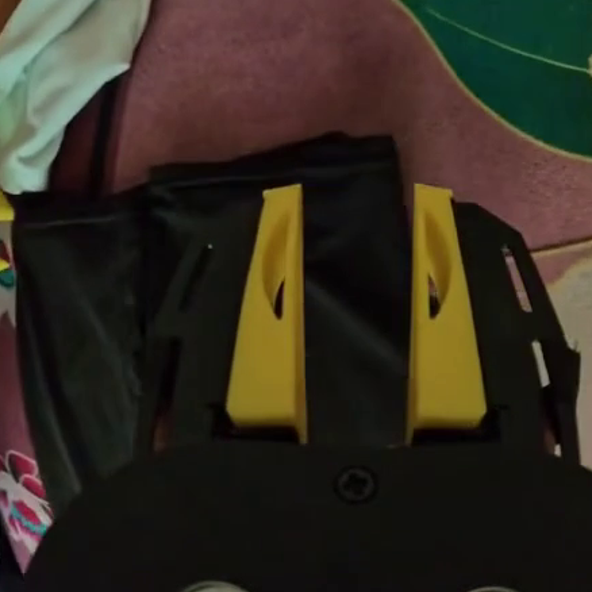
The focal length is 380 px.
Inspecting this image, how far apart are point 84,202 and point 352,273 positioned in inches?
8.68

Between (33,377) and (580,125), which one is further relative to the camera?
(33,377)

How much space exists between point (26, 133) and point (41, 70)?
0.06 meters

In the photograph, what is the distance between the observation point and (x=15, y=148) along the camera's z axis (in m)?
0.28

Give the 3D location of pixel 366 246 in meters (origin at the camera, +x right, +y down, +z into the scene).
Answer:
(0.044, -0.031, 0.235)

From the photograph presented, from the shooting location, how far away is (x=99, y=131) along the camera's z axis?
0.952 feet

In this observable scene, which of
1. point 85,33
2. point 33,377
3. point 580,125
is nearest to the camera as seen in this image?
point 580,125

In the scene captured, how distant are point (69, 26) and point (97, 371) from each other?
0.30 m

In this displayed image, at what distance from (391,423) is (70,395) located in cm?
25.6

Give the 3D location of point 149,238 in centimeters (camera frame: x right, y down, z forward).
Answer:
(-10.6, -3.7, 26.3)

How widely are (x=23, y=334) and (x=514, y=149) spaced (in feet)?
1.41

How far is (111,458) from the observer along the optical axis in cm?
29.3

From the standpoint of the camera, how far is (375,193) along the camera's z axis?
9.00 inches

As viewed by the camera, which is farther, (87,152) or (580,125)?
(87,152)

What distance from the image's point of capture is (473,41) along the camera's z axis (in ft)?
0.69

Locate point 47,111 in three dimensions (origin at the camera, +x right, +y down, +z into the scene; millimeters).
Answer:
(-226, -144, 270)

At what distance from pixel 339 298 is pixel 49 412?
28.1 centimetres

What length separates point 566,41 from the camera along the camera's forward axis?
0.19 metres

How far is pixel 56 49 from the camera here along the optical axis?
261 mm

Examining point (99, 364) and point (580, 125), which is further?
point (99, 364)

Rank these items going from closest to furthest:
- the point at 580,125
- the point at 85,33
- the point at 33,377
the point at 580,125, the point at 85,33, the point at 33,377

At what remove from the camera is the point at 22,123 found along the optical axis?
0.28 m

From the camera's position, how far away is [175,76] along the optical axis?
270mm
